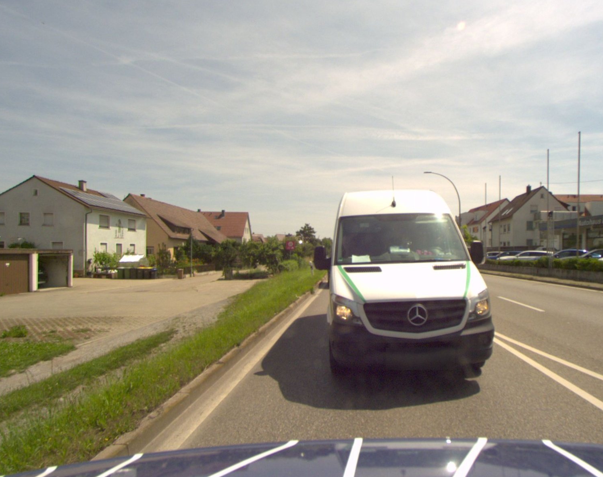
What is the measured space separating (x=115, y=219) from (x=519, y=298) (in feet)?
133

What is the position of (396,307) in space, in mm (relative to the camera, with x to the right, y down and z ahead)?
(1013, 717, 3669)

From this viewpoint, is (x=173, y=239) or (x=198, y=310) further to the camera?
(x=173, y=239)

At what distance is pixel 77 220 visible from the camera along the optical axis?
37.7 meters

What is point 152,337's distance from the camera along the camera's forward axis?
994 centimetres

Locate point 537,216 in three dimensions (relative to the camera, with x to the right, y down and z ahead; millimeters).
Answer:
(36932, -3546, 52119)

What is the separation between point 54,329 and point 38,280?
49.0ft

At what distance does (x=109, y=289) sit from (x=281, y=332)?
74.9ft

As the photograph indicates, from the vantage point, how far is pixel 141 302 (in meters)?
18.2

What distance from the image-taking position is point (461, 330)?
140 inches

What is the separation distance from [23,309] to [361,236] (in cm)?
1734

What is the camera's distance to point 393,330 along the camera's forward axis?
12.3ft

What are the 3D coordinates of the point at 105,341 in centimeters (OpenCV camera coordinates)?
(-471, 259, 993)

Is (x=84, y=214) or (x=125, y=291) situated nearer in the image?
(x=125, y=291)

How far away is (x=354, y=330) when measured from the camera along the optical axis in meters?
3.88

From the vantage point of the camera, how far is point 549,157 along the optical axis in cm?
1909

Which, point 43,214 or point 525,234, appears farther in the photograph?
point 525,234

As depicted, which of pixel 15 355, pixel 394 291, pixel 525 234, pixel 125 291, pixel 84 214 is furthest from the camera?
pixel 525 234

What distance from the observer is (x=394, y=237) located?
5833 millimetres

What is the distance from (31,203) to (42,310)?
87.0 ft

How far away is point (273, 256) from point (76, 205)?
62.5 feet

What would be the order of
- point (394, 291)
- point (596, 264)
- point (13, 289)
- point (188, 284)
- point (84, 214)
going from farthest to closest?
point (84, 214) > point (188, 284) > point (13, 289) > point (596, 264) > point (394, 291)

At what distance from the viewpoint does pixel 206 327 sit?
1126 cm
